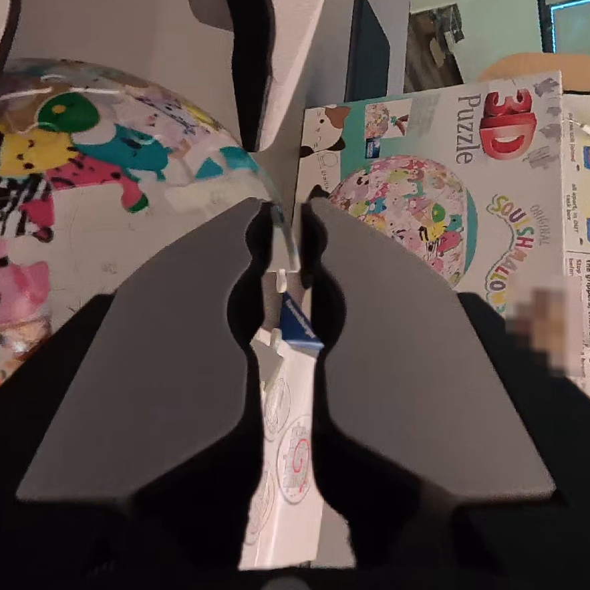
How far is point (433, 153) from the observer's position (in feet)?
1.227

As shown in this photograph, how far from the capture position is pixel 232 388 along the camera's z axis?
0.080 metres

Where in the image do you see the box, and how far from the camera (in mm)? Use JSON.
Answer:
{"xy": [416, 200], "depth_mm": 374}

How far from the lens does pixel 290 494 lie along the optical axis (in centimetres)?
42.2

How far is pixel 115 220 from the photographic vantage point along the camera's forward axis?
104 mm

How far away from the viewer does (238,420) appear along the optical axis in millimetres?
75

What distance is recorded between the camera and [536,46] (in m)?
4.278

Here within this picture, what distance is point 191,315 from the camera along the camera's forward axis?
9.2 cm

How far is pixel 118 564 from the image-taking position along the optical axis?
2.43 inches
